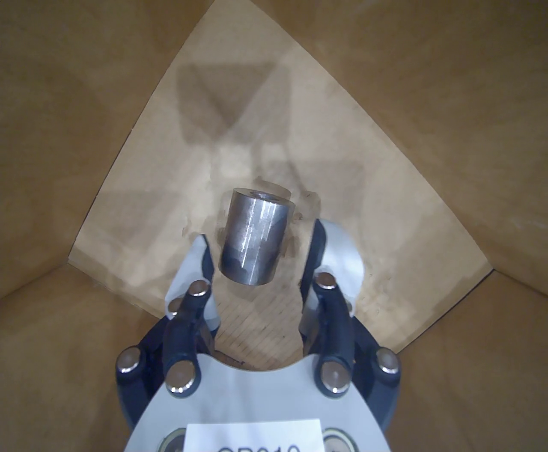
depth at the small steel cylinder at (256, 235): 10.5 centimetres.
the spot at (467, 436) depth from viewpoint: 11.7 centimetres.
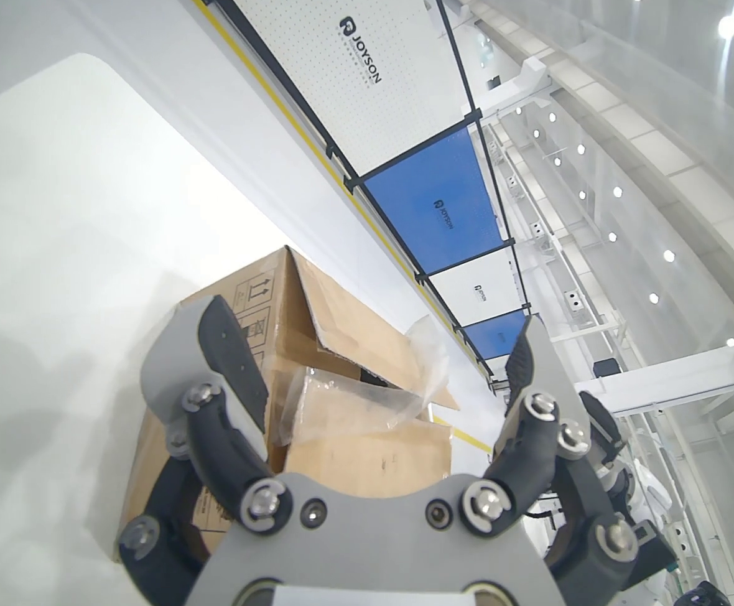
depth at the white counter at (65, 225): 25.6 centimetres.
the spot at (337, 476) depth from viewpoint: 20.8 centimetres.
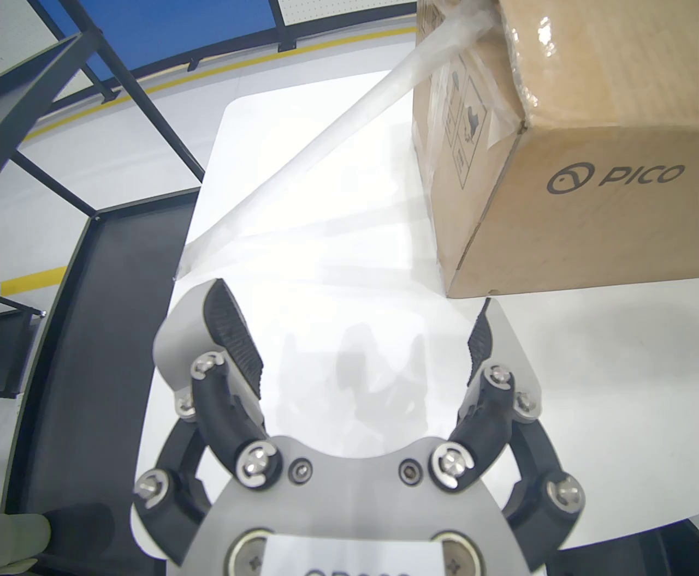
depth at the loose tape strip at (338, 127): 17.1 centimetres.
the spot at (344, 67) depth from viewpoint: 154.1 centimetres.
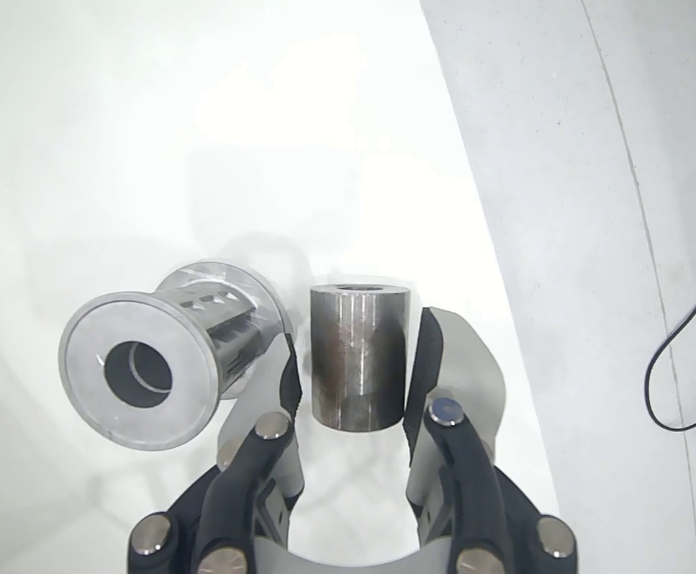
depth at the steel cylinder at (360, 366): 10.6 centimetres.
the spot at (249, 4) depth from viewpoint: 13.7 centimetres.
